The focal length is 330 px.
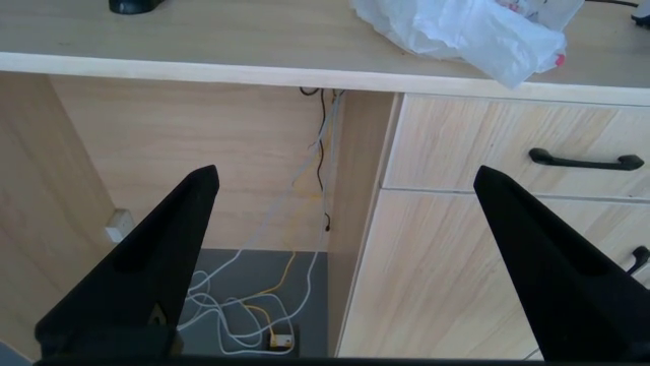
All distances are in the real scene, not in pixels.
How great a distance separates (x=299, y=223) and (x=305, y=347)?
1.328ft

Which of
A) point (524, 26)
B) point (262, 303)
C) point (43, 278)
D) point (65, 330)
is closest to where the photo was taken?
point (65, 330)

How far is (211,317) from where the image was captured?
43.71 inches

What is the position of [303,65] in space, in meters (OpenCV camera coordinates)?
(-0.021, -0.116, 0.307)

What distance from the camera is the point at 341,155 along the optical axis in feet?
2.870

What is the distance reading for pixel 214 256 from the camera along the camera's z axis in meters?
1.251

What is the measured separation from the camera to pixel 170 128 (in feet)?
3.025

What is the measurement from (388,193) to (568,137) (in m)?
0.215

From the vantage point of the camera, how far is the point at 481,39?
28.3 centimetres

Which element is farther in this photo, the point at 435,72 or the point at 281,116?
the point at 281,116

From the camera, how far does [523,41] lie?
10.56 inches

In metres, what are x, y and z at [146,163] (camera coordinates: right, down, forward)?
(-0.542, -0.083, 1.001)

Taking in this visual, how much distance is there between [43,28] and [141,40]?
10.5 centimetres

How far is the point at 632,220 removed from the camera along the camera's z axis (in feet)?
1.509

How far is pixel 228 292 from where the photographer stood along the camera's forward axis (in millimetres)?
1168

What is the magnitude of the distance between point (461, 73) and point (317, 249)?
1032mm

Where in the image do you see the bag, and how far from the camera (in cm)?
(467, 29), 28.4 cm
